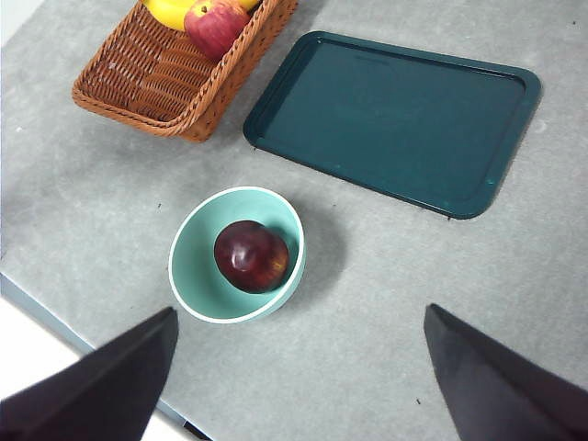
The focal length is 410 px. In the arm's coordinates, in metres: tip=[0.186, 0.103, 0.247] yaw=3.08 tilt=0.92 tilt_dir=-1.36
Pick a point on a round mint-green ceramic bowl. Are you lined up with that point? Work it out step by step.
Round mint-green ceramic bowl: pixel (200, 288)
Spot straight below the gripper: (397, 399)
Offset right in the image: about -0.153 m
Offset up in the image: about 0.086 m
Image right, in the arm's axes = (cos(yaw), sin(yaw)) = (cos(3.08), sin(3.08)) = (-0.998, 0.062)
Image up, in the arm's axes = (-sin(yaw), cos(yaw)) = (-0.062, -0.998)
Move = offset right * image right + offset up * image up = -0.153 * (-0.998, 0.062) + 0.086 * (-0.062, -0.998) = (0.147, -0.095) m
Goal = tip + move = (0.186, 0.103) + (0.147, -0.095) = (0.333, 0.008) m
Length of the move = sqrt(0.147^2 + (-0.095)^2) = 0.175 m
Lined up (within 0.02 m)? 0.175 >= 0.02, so no
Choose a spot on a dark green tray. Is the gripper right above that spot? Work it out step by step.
Dark green tray: pixel (421, 128)
Spot straight below the gripper: (397, 399)
Offset right in the image: about 0.047 m
Offset up in the image: about 0.237 m
Image right, in the arm's axes = (cos(yaw), sin(yaw)) = (cos(3.08), sin(3.08)) = (-0.998, 0.062)
Image up, in the arm's axes = (-sin(yaw), cos(yaw)) = (-0.062, -0.998)
Move = offset right * image right + offset up * image up = 0.047 * (-0.998, 0.062) + 0.237 * (-0.062, -0.998) = (-0.062, -0.234) m
Goal = tip + move = (0.186, 0.103) + (-0.062, -0.234) = (0.124, -0.131) m
Length of the move = sqrt((-0.062)^2 + (-0.234)^2) = 0.242 m
Lined up (within 0.02 m)? 0.242 >= 0.02, so no
